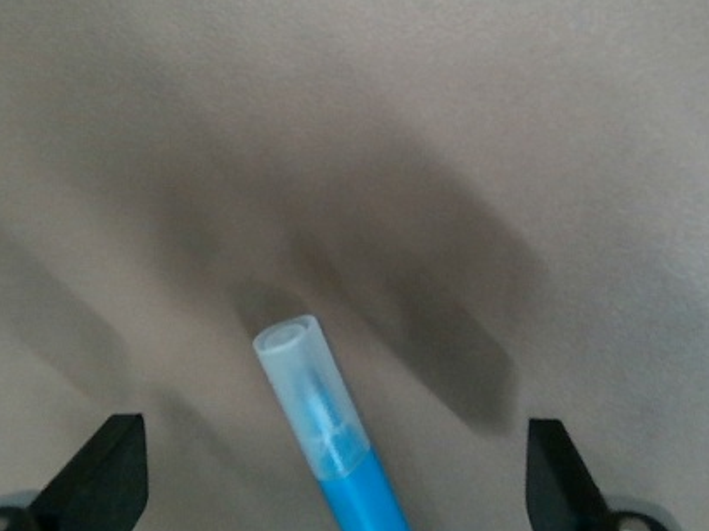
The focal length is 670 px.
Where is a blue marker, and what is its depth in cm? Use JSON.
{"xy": [369, 523], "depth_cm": 15.9}
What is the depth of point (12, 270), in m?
0.156
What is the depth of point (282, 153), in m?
0.144
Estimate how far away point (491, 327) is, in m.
0.153
